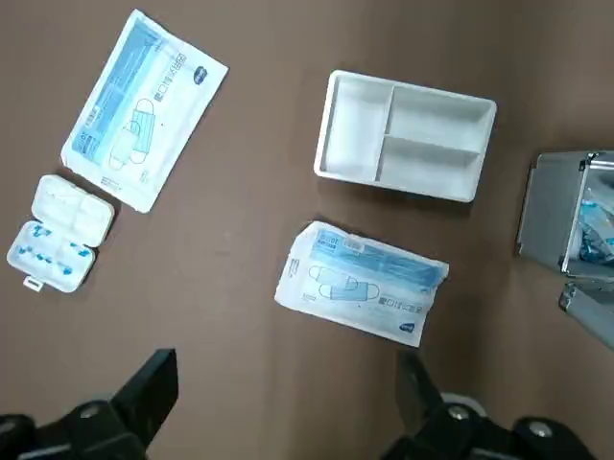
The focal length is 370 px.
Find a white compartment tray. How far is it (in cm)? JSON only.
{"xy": [390, 134], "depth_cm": 53.6}
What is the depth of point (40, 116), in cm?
53.5
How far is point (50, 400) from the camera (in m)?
0.614
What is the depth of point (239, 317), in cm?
59.4
